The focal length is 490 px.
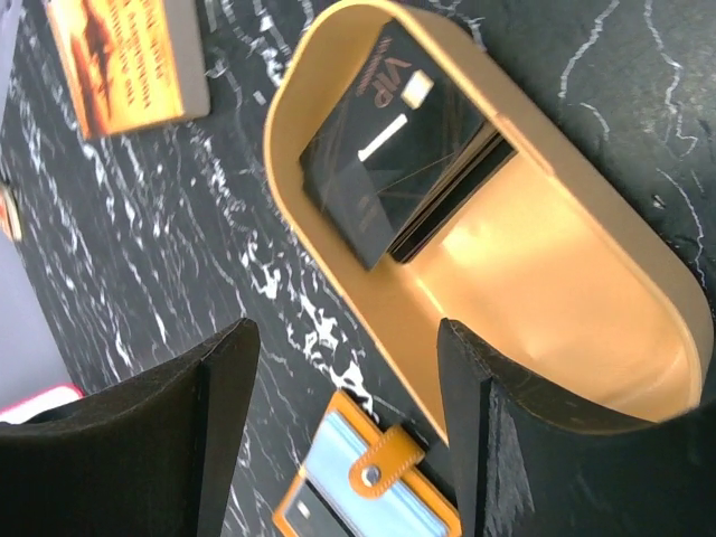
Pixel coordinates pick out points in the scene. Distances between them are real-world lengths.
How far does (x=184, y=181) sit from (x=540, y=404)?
1.106ft

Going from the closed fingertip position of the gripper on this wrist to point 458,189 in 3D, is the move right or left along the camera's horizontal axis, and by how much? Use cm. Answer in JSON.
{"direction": "right", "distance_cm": 4.5}

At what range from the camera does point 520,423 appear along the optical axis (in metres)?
0.07

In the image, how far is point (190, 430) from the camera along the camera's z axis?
9.2 cm

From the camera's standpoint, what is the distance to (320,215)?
22.7 cm

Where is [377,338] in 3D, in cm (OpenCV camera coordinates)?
(0.8, 2.9, 20.3)

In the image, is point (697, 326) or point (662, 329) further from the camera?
point (662, 329)

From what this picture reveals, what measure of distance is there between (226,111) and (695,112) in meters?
0.25

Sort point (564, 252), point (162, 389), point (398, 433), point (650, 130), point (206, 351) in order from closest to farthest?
1. point (162, 389)
2. point (206, 351)
3. point (650, 130)
4. point (564, 252)
5. point (398, 433)

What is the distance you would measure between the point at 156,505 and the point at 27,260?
0.80m

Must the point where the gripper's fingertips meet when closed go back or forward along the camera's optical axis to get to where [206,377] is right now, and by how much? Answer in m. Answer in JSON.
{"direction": "back", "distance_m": 0.047}

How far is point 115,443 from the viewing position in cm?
6.6

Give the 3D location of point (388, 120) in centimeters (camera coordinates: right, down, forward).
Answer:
(1.2, -5.7, 18.6)

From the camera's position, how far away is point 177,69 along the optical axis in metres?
0.30

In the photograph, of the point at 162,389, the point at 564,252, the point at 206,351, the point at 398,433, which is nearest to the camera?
the point at 162,389

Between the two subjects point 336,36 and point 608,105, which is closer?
point 608,105

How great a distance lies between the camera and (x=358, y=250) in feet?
0.71

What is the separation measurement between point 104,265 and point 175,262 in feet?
0.52

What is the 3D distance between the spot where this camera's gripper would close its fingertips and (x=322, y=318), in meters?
0.15

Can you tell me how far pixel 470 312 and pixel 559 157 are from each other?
0.09 metres

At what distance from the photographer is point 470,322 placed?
220mm

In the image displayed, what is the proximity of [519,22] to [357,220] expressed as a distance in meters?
0.10

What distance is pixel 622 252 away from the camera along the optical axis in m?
0.13

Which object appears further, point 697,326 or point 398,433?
point 398,433

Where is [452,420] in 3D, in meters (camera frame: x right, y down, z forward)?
(0.025, 0.039, 0.125)

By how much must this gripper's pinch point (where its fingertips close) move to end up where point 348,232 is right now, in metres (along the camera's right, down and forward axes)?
(0.000, -0.035, 0.069)

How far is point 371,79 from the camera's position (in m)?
0.19
